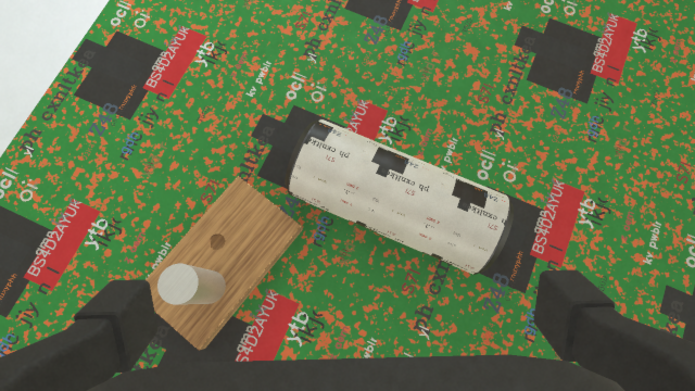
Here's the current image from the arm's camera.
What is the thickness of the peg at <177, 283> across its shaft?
~2.1 centimeters
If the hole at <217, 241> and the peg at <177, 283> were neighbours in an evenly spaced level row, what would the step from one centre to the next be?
~2.9 centimeters
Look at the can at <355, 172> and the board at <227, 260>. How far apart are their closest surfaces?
~1.2 centimeters
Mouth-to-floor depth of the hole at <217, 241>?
~0.4 centimeters
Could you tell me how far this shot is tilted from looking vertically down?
~14°
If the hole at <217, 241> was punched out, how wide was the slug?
~1.0 centimeters
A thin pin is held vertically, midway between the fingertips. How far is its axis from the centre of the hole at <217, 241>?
~9.0 centimeters
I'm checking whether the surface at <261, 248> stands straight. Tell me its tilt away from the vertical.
~90°
